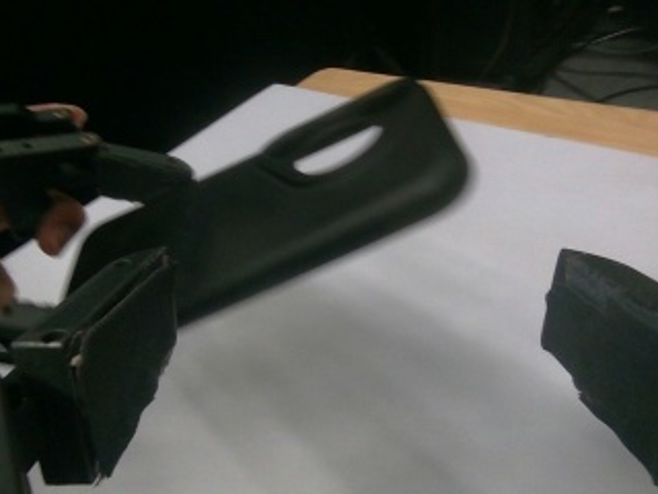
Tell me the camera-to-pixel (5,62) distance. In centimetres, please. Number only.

83.1

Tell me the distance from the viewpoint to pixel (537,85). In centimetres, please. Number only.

163.7

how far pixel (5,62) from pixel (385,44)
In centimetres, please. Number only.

112.5

